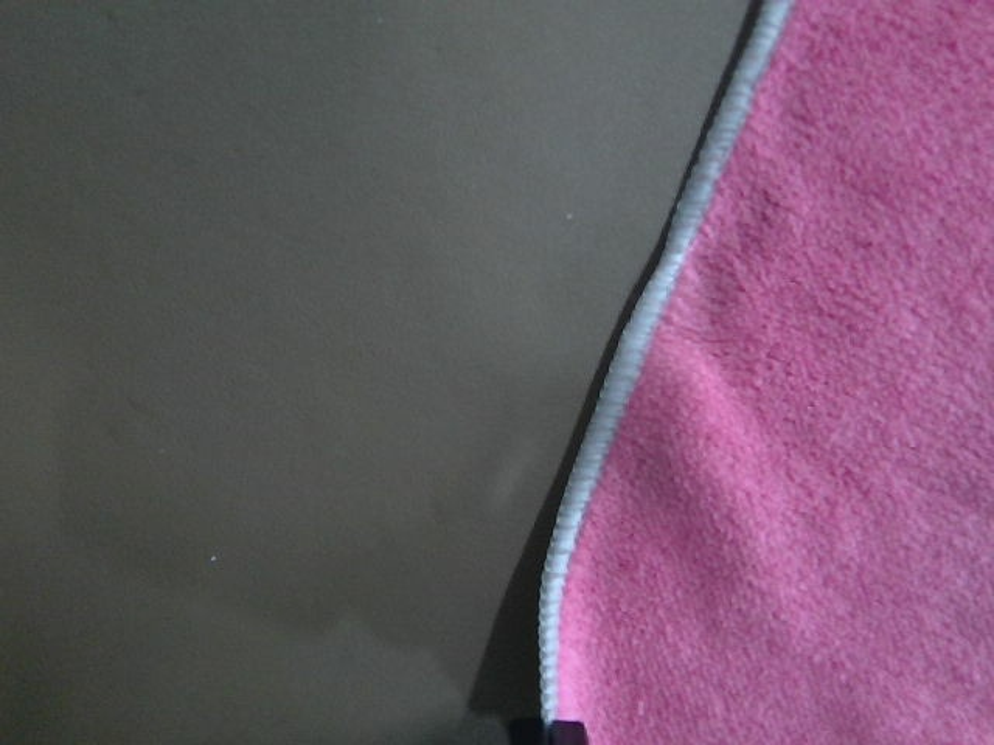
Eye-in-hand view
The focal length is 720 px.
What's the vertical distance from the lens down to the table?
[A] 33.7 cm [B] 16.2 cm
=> B
